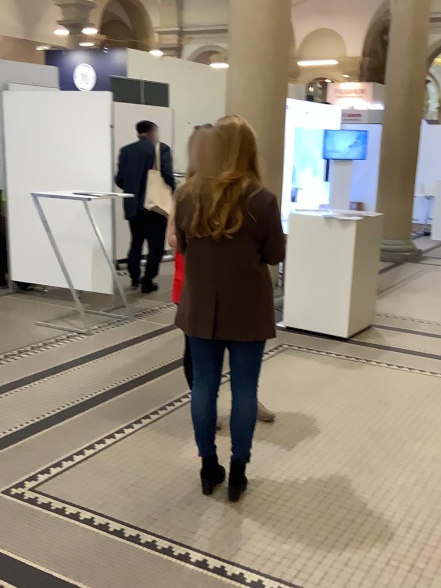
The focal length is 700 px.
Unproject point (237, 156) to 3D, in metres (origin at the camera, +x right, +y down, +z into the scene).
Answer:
(0.07, -0.56, 2.87)

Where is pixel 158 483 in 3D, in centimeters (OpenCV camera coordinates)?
(-28, 87, 323)

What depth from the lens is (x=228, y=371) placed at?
306cm

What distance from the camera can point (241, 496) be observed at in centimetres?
312

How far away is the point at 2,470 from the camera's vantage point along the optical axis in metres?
3.36

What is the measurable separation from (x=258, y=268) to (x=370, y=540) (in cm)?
120

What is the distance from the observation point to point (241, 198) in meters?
2.84

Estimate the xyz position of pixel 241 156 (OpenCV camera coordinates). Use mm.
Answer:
(85, -562, 2876)

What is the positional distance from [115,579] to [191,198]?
1497 millimetres

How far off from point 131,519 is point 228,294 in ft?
3.34

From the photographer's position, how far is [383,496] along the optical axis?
3.18 m

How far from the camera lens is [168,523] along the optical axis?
291 centimetres

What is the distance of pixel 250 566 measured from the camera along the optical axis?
2631mm

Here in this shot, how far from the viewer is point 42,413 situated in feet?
13.2

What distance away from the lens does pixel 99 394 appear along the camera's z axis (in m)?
4.34
